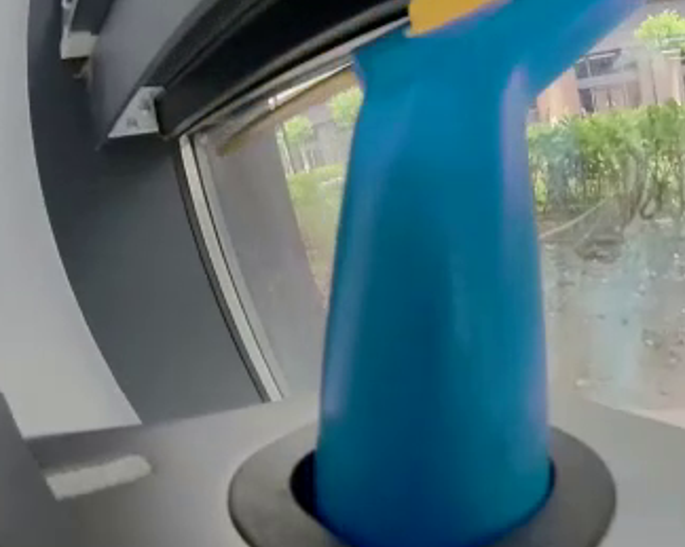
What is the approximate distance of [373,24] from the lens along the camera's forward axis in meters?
0.105

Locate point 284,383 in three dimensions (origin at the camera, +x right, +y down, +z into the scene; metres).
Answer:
(-0.066, 0.121, 0.366)

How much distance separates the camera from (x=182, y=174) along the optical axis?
10.90 inches

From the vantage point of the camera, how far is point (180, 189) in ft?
0.911

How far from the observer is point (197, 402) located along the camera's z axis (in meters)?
0.298

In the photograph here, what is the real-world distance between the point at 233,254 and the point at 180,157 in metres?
0.100

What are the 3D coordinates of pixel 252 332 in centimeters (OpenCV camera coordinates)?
(-9.1, 6.0, 33.6)

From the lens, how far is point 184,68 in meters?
0.184

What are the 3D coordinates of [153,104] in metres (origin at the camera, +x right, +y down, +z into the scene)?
(-0.163, -0.128, 0.237)

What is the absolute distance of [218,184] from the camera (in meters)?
0.290

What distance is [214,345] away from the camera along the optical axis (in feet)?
1.020

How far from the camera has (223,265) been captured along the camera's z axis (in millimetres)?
311

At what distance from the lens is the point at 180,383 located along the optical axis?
288 mm
